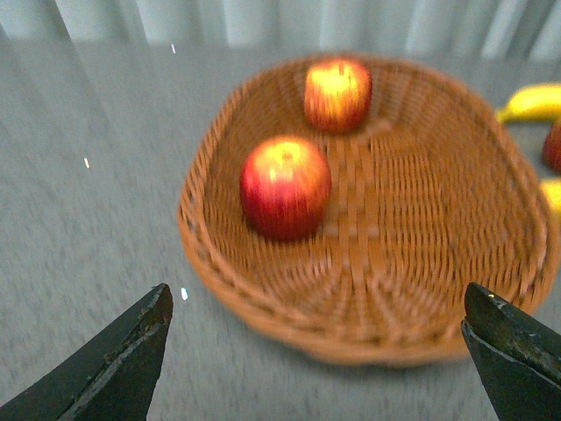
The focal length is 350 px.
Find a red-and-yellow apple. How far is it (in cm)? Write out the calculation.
Location: (285, 177)
Edge pixels: (239, 188), (330, 188)
Span in pixels = 330 - 239 = 91 px
Physical span ≈ 6.5 cm
Depth = focal length * physical span / span in pixels = 350 * 6.5 / 91 = 25.0 cm
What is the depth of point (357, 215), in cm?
29.4
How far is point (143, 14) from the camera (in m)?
0.601
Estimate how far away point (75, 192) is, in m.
0.346
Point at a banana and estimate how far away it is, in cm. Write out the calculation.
Location: (535, 103)
Edge pixels: (527, 86), (528, 120)
Span in pixels = sqrt((528 - 527)^2 + (120 - 86)^2) = 34 px
Physical span ≈ 4.0 cm
Depth = focal length * physical span / span in pixels = 350 * 4.0 / 34 = 41.2 cm
